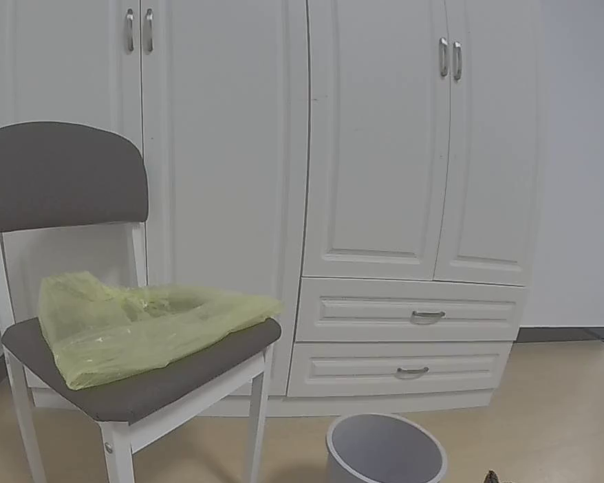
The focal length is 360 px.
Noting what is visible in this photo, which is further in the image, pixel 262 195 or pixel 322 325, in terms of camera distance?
pixel 322 325

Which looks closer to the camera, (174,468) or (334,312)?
(174,468)

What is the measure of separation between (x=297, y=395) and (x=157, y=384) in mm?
733

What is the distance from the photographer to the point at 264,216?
0.903 meters

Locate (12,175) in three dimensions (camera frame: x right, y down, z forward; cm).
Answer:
(-47.3, -14.1, 48.0)

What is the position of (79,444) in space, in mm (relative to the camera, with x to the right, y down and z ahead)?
(-563, 532, 709)

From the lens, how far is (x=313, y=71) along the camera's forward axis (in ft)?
2.906

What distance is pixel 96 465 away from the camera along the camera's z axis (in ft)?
2.147

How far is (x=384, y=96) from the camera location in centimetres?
94.3

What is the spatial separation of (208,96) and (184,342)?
629 mm

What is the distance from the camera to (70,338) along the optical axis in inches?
13.31

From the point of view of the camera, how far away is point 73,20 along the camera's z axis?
705 millimetres

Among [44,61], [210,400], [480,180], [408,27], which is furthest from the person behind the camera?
[480,180]

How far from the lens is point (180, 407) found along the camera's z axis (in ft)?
1.356

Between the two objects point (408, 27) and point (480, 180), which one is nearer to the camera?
point (408, 27)

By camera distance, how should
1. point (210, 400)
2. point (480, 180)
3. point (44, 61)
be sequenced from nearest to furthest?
point (210, 400) < point (44, 61) < point (480, 180)

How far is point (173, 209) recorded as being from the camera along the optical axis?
2.752 feet

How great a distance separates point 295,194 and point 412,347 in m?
0.578

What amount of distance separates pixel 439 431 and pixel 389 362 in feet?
0.951

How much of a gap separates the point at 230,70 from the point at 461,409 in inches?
50.16

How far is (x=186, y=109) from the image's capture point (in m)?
0.815

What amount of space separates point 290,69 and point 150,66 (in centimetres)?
33.1

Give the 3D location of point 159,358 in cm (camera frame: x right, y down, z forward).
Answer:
(-16.2, 13.4, 37.6)
